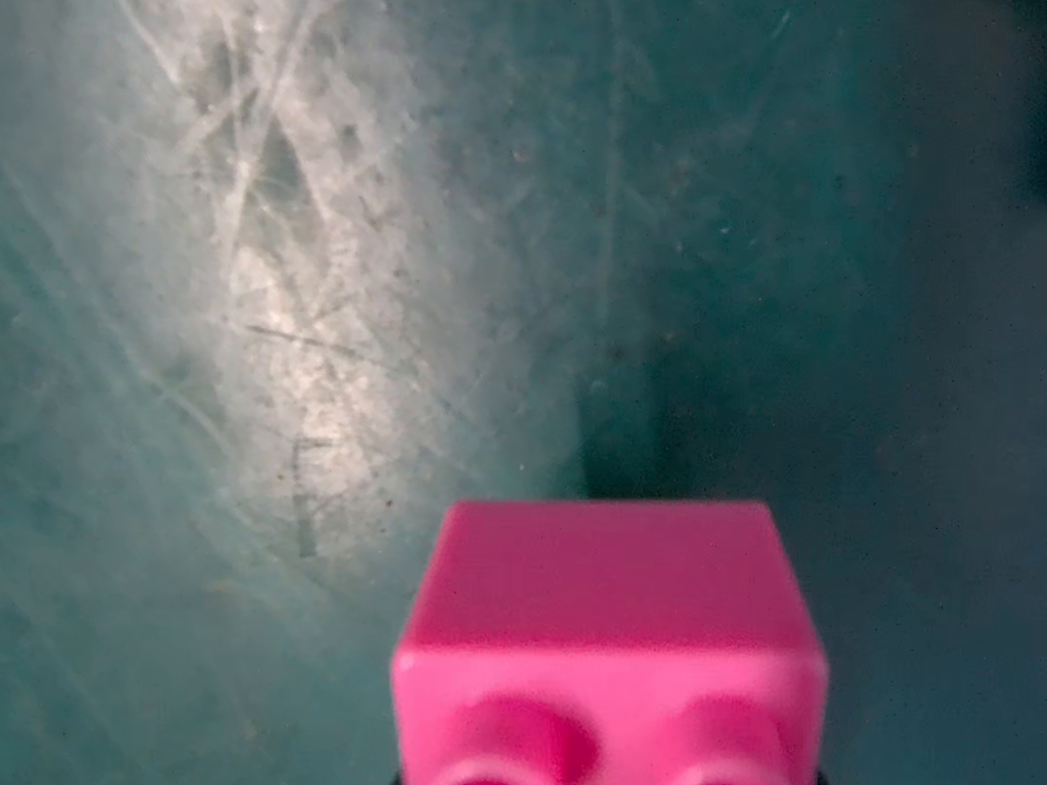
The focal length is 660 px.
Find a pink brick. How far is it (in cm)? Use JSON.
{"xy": [608, 670], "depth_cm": 6.1}
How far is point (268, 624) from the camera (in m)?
0.119
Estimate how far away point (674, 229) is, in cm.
9.9
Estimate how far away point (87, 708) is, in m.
0.124
